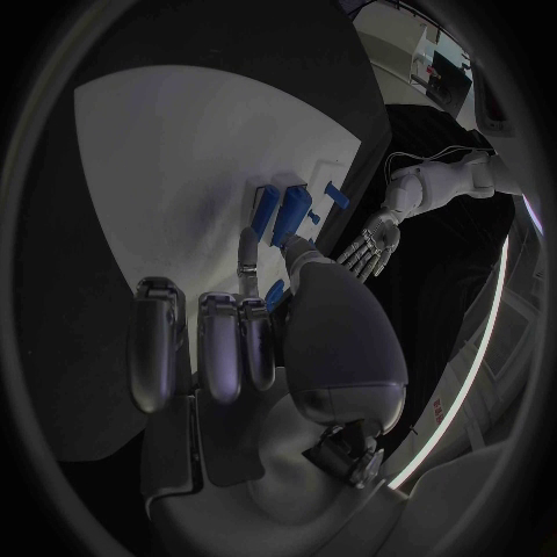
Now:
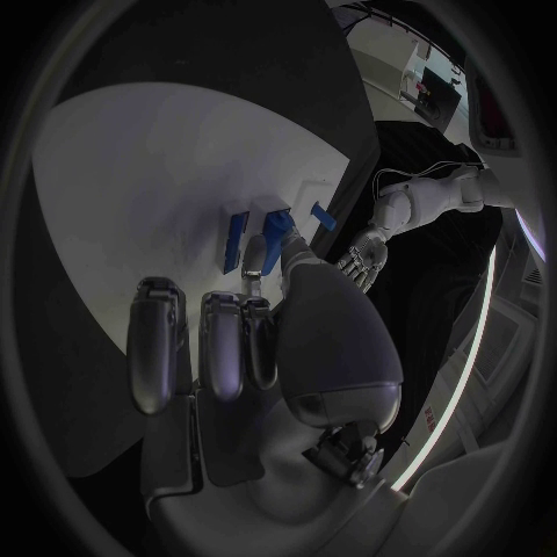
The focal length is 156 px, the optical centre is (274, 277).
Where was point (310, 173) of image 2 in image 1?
[324, 153]
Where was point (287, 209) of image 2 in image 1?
[304, 185]
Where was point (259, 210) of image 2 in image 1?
[280, 184]
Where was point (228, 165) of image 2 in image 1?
[252, 143]
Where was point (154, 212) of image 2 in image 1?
[188, 182]
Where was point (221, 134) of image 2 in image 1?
[247, 114]
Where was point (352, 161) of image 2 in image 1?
[363, 144]
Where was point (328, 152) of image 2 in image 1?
[341, 134]
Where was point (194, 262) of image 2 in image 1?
[220, 232]
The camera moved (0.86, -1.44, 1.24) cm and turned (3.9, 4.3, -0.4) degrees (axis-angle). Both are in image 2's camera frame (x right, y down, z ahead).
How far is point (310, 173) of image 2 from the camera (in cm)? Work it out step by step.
In image 1: (324, 153)
Lens distortion: too large to triangulate
Depth by eye ≈ 18.8 cm
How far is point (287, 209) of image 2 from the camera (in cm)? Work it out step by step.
In image 1: (304, 185)
Lens distortion: too large to triangulate
Depth by eye ≈ 15.7 cm
